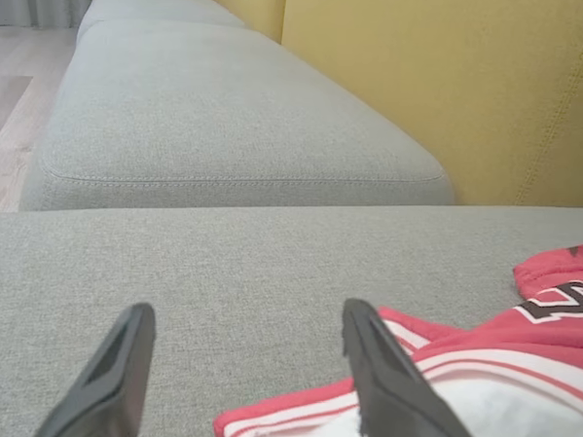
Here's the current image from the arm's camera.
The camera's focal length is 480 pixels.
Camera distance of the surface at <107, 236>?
Estimated at 0.339 m.

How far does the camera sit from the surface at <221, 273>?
Somewhere near 0.304 m.

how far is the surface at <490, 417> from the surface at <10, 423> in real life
I get 0.187 m.

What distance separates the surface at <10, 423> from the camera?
It's roughly 0.182 m from the lens.

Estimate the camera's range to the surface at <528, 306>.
0.204 m from the camera.

